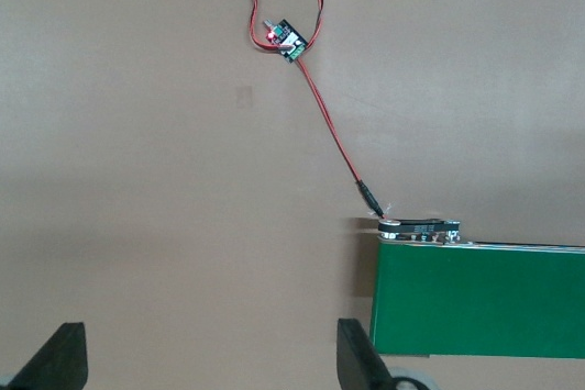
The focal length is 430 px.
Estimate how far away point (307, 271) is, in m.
0.616
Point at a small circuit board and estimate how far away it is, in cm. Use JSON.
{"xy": [279, 35], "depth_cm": 56.9}
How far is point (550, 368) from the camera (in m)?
0.654
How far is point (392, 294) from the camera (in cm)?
55.5
